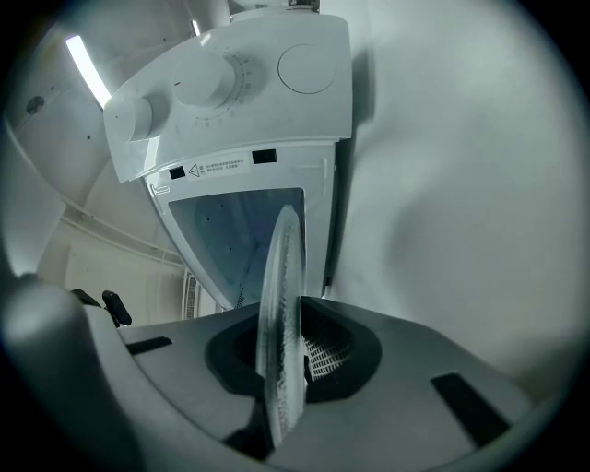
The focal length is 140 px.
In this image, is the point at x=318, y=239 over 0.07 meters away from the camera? Yes.
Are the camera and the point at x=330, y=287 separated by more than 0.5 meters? No.
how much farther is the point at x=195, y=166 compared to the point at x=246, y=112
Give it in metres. 0.046
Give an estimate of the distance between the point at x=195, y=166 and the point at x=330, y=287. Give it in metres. 0.276
